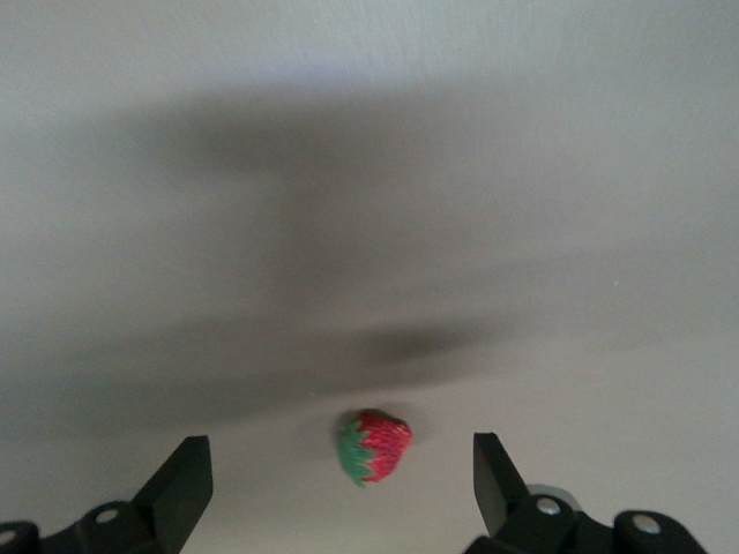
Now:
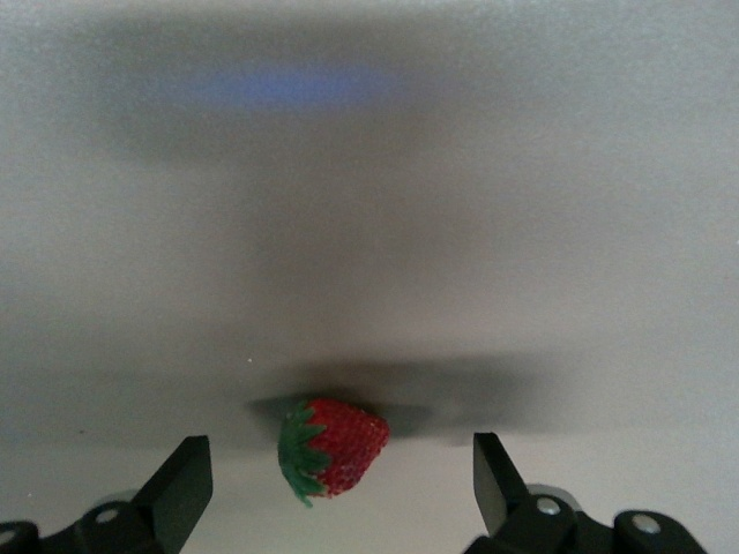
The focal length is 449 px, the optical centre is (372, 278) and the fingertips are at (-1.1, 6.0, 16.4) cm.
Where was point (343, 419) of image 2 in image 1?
[381, 427]
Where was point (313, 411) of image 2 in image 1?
[360, 423]
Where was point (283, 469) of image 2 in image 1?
[342, 462]
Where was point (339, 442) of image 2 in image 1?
[380, 442]
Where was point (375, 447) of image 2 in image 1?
[404, 443]
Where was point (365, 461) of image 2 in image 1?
[398, 453]
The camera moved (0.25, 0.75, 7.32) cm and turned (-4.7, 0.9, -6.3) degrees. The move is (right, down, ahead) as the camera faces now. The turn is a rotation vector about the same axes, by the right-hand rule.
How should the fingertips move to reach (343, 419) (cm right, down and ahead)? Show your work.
Match in image 1: (381, 427)
Lens distortion: small
Without the rotation = (381, 427) rotated by (4.7, -0.9, 6.3) degrees = (360, 387)
Disparity in y = 387 − 419 = -32 px
Pixels from centre = 387 − 278 = 109 px
Depth = (focal length × move down − pixels from centre × move ahead) ÷ disparity = (449 × 0.75 − 109 × 7.32) ÷ (-32) = (336.75 − 797.88) ÷ (-32) = -461.13 ÷ (-32) = 14.4 cm
Right of the camera = (x − centre x) × depth ÷ focal length = (343 − 372) × 14.4 ÷ 449 = -0.9 cm
Down from the camera = (y − centre y) × depth ÷ focal length = (419 − 278) × 14.4 ÷ 449 = 4.5 cm
Offset = (right, down, depth) − fingertips = (-0.9, 4.5, 14.4) − (-1.1, 6.0, 16.4) = (0.2, -1.5, -2.0) cm
Would the fingertips close on that exact spot? maybe
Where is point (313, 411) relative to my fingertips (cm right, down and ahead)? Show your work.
Match in image 1: (360, 423)
Lens distortion: small
Without the rotation = (360, 423) rotated by (4.7, -0.9, 6.3) degrees = (340, 381)
Disparity in y = 381 − 411 = -30 px
Pixels from centre = 381 − 278 = 103 px
Depth = (focal length × move down − pixels from centre × move ahead) ÷ disparity = (449 × 0.75 − 103 × 7.32) ÷ (-30) = (336.75 − 753.96) ÷ (-30) = -417.21 ÷ (-30) = 13.9 cm
Right of the camera = (x − centre x) × depth ÷ focal length = (313 − 372) × 13.9 ÷ 449 = -1.8 cm
Down from the camera = (y − centre y) × depth ÷ focal length = (411 − 278) × 13.9 ÷ 449 = 4.1 cm
Offset = (right, down, depth) − fingertips = (-1.8, 4.1, 13.9) − (-1.1, 6.0, 16.4) = (-0.7, -1.9, -2.5) cm
Would the fingertips close on that exact spot? no
